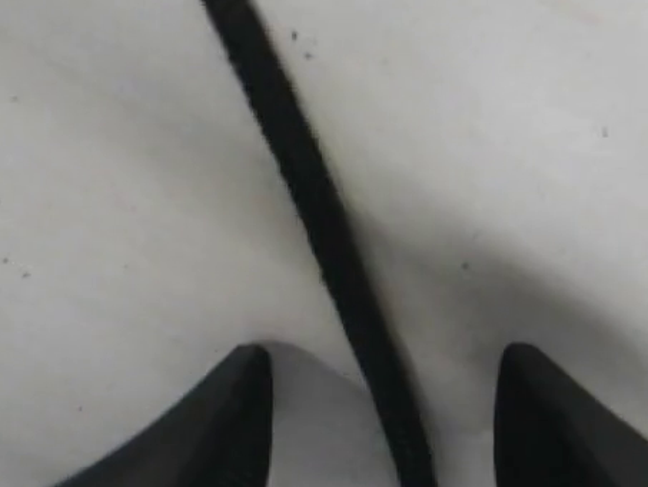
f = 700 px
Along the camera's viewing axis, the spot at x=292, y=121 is 110 mm out.
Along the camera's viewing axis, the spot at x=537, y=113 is 110 mm out.
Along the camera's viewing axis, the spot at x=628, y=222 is 114 mm out.
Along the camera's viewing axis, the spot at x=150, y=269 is 119 mm out.
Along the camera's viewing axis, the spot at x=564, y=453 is 82 mm out.
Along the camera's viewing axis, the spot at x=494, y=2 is 105 mm out.
